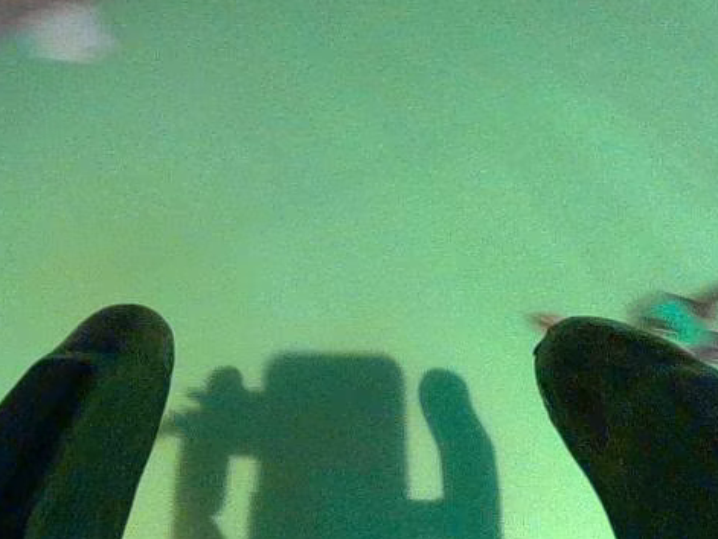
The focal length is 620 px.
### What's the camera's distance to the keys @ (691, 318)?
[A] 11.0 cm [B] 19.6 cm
[B] 19.6 cm

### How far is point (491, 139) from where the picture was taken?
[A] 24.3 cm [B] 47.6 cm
[A] 24.3 cm

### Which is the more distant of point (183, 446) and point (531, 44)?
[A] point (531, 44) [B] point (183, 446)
[A] point (531, 44)

